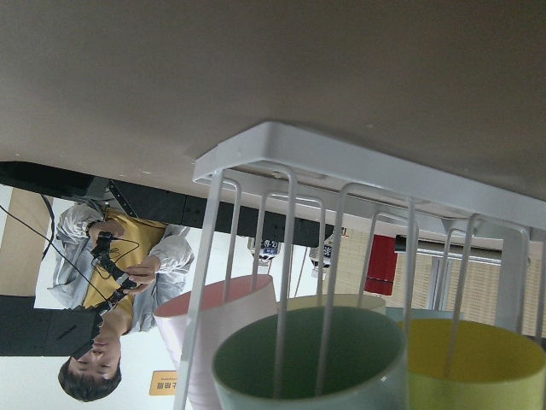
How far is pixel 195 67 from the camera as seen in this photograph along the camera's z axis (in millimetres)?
105

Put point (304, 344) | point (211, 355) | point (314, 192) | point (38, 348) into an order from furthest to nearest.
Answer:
point (38, 348) → point (314, 192) → point (211, 355) → point (304, 344)

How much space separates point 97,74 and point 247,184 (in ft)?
0.51

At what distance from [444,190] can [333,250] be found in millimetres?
54

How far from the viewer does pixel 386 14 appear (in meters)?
0.07

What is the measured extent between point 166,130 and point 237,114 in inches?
2.31

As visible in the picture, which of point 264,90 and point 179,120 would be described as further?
point 179,120

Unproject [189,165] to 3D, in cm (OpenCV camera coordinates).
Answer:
(-6.1, -3.0, 28.8)

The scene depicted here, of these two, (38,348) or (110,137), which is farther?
(38,348)

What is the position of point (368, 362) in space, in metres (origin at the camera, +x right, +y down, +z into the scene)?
(0.041, 0.068, 0.173)

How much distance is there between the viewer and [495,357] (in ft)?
0.64

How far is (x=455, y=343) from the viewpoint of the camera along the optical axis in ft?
0.67

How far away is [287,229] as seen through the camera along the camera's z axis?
0.17 meters

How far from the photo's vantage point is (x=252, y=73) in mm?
101

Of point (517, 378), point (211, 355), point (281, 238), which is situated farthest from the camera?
point (281, 238)

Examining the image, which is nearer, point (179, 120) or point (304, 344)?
point (179, 120)

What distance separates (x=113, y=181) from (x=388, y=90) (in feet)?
1.66

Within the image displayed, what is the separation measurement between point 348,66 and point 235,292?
182 mm

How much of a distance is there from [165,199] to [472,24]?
21.33 inches

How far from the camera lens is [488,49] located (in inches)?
2.83

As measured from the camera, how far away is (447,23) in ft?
0.22

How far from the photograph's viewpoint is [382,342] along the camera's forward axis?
165 millimetres

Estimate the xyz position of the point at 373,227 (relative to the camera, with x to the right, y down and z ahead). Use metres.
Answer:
(0.070, 0.014, 0.280)
